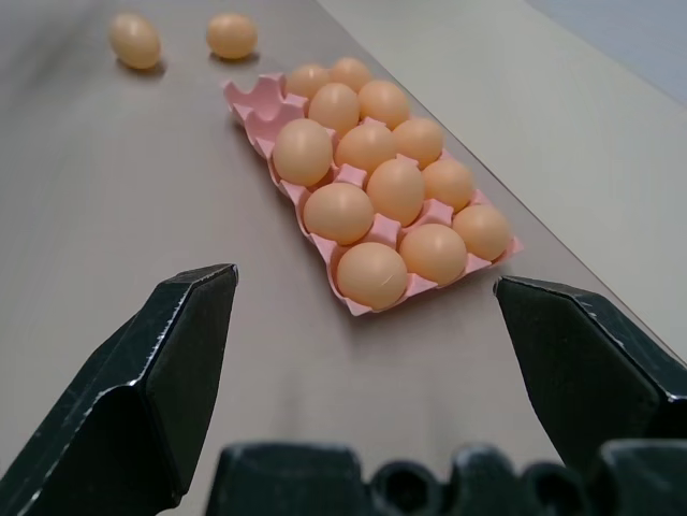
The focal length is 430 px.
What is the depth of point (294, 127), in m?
0.277
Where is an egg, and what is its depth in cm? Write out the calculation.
Position in the image: (370, 271)
Endpoints: (342, 259), (404, 290)
Apparent size = √((404 − 342)² + (290 − 259)²) = 69 px
Physical size ≈ 3.8 cm
Depth = focal length × physical size / apparent size = 430 × 3.8 / 69 = 23.7 cm
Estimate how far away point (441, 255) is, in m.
0.247
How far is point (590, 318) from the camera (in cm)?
6.9
